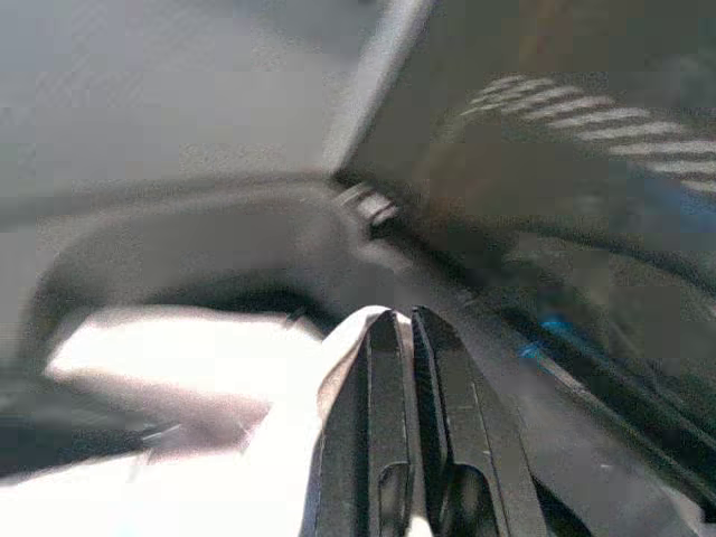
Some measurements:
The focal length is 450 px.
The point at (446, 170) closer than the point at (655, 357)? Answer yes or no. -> No
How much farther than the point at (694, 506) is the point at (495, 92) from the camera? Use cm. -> 7.0
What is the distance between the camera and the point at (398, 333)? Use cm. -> 9.0
